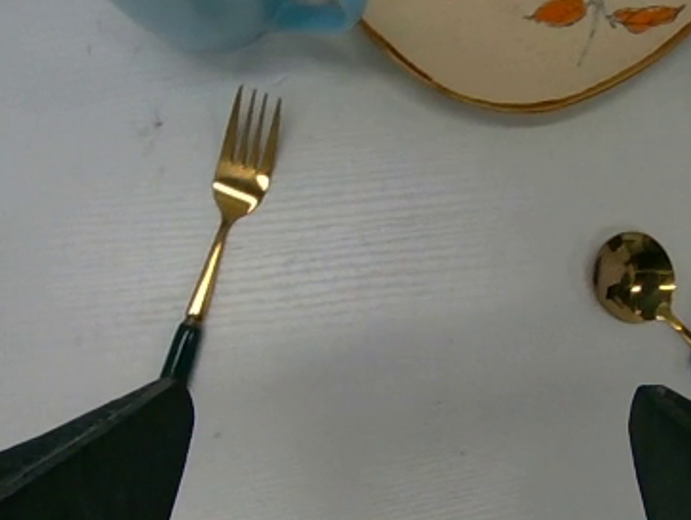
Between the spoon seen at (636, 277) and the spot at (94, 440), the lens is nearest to the spot at (94, 440).
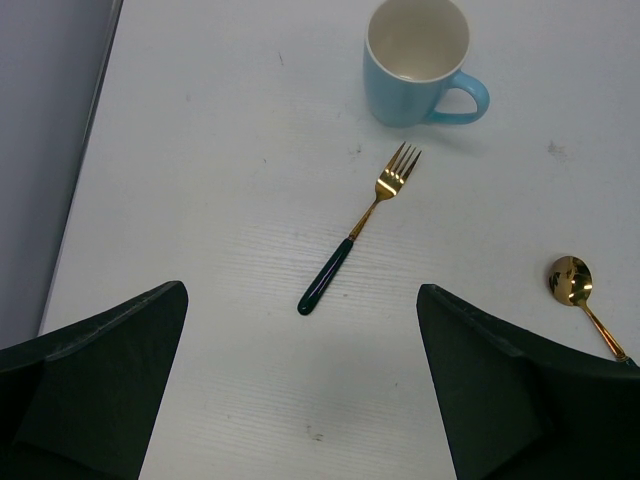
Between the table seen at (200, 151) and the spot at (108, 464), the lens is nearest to the spot at (108, 464).
